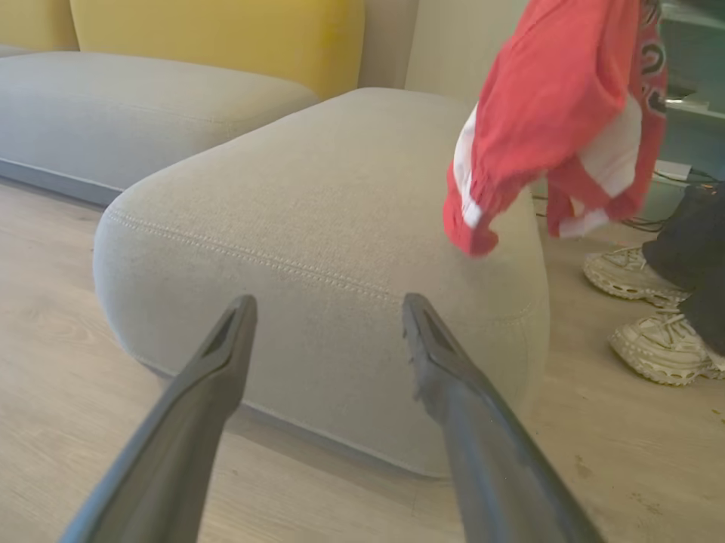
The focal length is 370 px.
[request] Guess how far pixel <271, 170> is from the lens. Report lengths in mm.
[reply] About 500 mm.
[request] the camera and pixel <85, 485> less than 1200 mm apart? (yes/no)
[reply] Yes.
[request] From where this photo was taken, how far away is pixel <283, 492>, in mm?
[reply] About 530 mm.
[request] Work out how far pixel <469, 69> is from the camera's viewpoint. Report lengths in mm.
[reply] About 1470 mm.
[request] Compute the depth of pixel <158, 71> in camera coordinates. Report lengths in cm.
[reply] About 109.2 cm.
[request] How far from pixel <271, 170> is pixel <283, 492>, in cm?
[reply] About 45.8 cm.
